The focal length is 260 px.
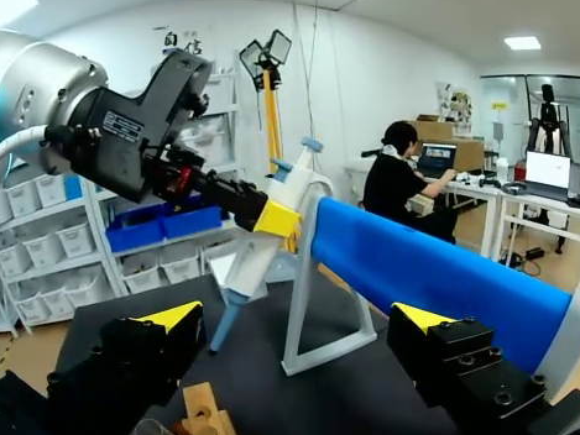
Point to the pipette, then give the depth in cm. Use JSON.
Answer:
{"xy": [246, 263], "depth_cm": 21.4}

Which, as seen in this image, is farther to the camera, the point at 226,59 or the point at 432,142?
the point at 226,59

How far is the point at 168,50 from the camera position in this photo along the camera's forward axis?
1.78 metres

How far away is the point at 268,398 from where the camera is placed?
0.31 m

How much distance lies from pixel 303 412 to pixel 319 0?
10.498ft

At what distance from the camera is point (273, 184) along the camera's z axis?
209 millimetres

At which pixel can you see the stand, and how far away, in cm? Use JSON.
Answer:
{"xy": [429, 276], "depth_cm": 14.7}

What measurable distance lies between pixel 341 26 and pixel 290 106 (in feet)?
4.26

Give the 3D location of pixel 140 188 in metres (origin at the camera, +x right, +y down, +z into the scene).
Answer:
(-0.100, -0.019, 0.153)

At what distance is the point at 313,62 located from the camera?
2.40 meters

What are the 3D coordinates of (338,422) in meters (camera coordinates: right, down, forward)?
(0.060, 0.267, 0.258)

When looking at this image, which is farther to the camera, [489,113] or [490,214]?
[489,113]

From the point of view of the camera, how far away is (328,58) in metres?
2.46

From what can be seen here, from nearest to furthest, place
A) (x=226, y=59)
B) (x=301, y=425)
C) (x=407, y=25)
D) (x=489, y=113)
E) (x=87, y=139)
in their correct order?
(x=87, y=139) → (x=301, y=425) → (x=226, y=59) → (x=407, y=25) → (x=489, y=113)

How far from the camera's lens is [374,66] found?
2718mm

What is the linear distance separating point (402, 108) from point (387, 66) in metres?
0.61

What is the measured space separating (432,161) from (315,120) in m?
1.26

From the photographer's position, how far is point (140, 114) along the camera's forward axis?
0.14 m

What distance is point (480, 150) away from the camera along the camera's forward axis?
107.65 inches
